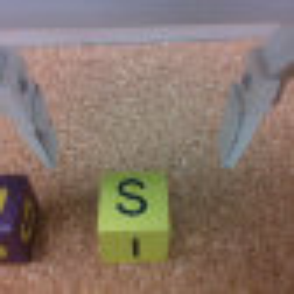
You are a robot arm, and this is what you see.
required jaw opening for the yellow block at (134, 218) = 0.031 metres.
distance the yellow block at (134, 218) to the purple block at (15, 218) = 0.055 metres.
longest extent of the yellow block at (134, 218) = 0.044 metres.
